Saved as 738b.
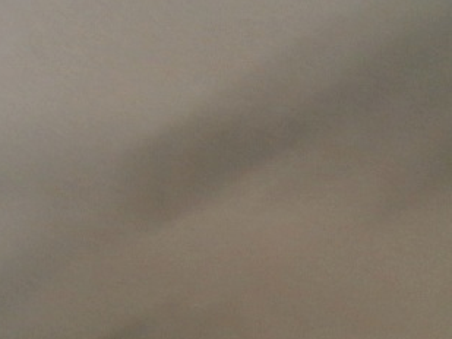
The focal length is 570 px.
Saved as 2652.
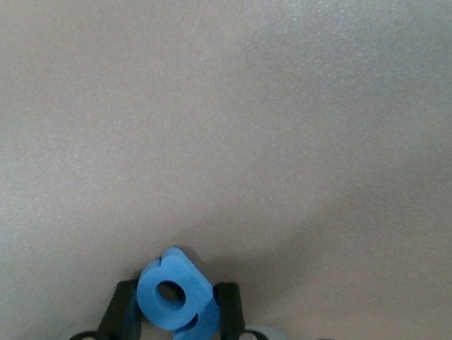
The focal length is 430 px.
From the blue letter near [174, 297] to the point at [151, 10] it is 10.3 centimetres.
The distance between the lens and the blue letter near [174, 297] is 15.6 centimetres.
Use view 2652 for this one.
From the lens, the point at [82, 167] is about 15.7 centimetres away.
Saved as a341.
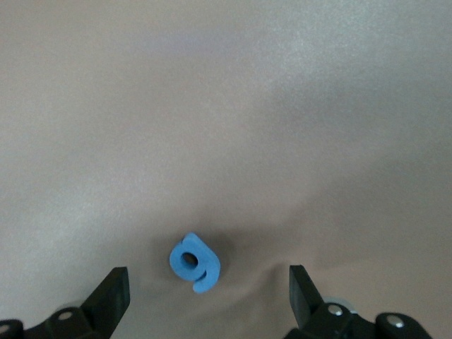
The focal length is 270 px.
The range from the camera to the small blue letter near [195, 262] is 17.1 centimetres.
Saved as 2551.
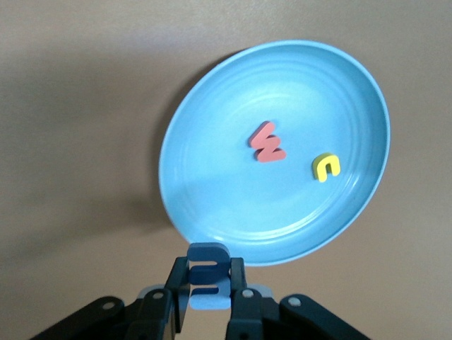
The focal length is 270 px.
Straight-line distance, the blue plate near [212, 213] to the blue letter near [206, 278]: 10.1 centimetres.
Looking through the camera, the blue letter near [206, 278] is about 15.1 centimetres away.
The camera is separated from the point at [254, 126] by 22.6 centimetres.
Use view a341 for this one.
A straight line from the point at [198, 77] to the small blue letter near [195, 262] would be 11.3 centimetres long.
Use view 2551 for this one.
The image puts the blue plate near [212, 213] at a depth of 24.9 centimetres.
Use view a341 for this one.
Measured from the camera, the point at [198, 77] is 16.2 centimetres away.
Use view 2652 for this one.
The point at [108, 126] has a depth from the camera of 15.4 centimetres.
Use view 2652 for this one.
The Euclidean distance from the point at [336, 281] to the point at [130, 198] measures 8.1 centimetres.
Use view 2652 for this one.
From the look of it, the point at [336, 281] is 15.9 centimetres from the camera.
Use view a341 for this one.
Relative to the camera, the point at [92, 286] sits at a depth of 18.2 centimetres.
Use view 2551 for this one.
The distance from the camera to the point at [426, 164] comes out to 28.8 centimetres.
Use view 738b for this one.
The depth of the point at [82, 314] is 25.9 centimetres.
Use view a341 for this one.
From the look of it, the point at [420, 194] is 15.8 centimetres from the camera.
